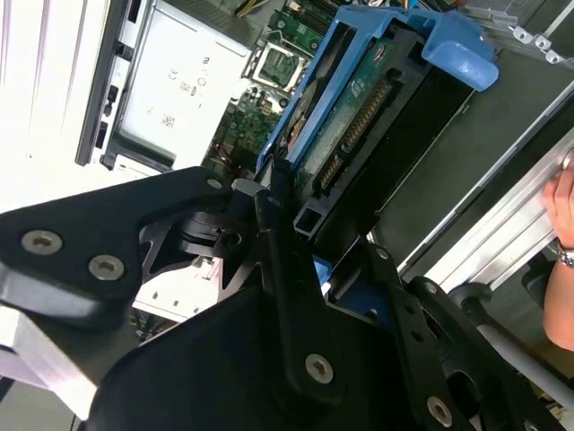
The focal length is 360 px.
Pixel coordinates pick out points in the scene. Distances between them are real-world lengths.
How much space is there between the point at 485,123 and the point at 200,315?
0.39 metres

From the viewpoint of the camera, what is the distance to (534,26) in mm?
380

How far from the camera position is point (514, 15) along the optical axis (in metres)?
0.27

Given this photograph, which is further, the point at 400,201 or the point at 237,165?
the point at 400,201

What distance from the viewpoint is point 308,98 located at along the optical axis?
0.18 metres

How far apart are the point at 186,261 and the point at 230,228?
0.02 metres

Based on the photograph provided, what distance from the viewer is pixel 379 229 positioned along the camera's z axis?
484mm

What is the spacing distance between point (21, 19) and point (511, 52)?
0.56 metres

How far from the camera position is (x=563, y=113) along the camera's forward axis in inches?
11.25

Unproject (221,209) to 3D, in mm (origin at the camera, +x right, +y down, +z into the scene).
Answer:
(-20, -1, 113)

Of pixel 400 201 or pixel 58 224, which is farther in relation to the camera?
pixel 400 201

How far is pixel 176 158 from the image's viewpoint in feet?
1.07

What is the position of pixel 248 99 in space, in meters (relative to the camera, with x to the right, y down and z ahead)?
(-0.044, -0.139, 0.431)

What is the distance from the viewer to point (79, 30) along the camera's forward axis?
1.355 ft

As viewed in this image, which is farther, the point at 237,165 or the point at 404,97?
the point at 237,165

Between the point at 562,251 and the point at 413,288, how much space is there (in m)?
0.59

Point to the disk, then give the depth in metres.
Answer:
(359, 100), 0.116 metres

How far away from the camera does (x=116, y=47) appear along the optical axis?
26.4cm
